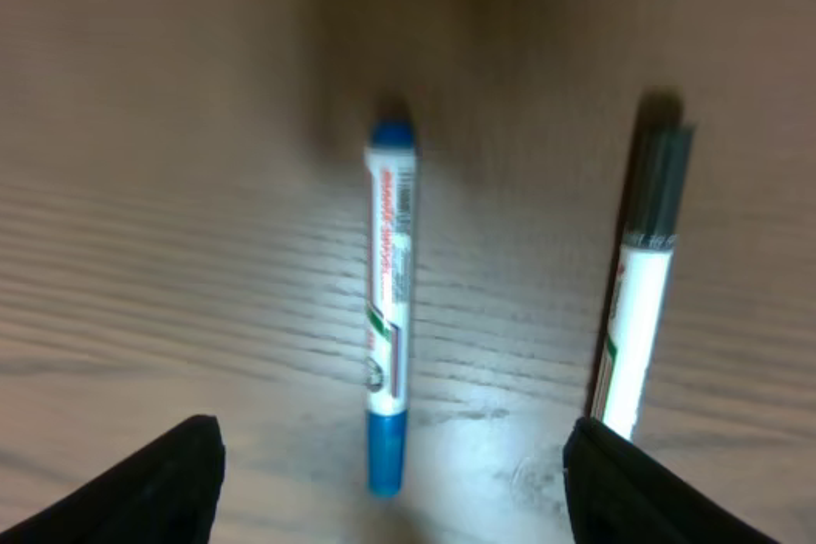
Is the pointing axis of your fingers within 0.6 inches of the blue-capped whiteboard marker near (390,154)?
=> no
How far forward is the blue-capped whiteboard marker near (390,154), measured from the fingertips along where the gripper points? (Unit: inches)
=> 3.1 inches
